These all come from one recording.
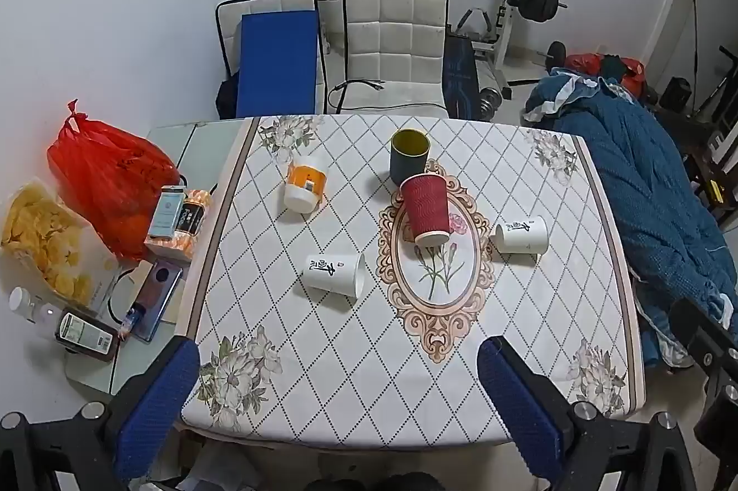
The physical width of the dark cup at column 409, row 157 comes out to 6.8cm.
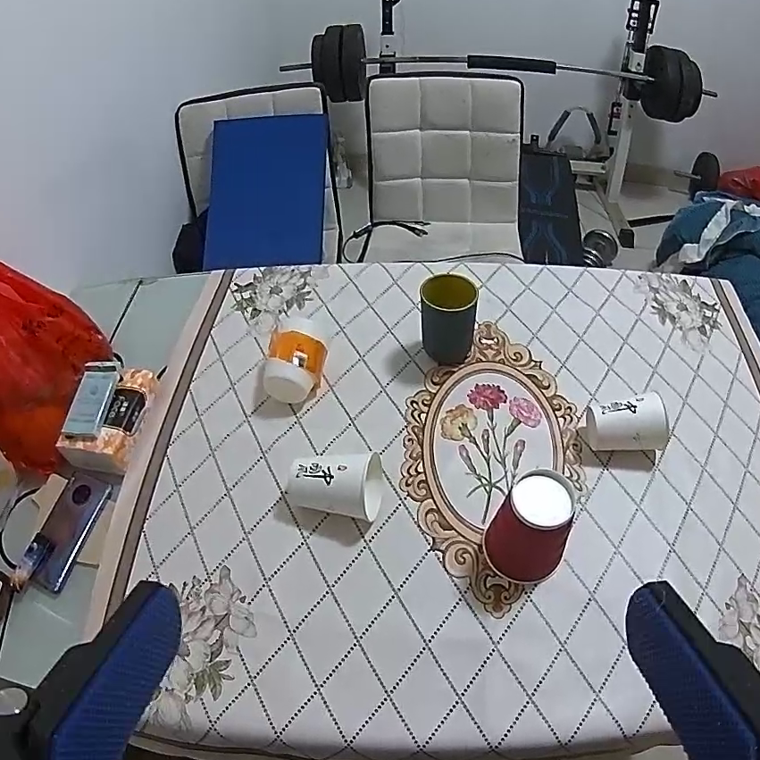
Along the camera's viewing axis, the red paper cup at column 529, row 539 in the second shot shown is 48.9cm out.
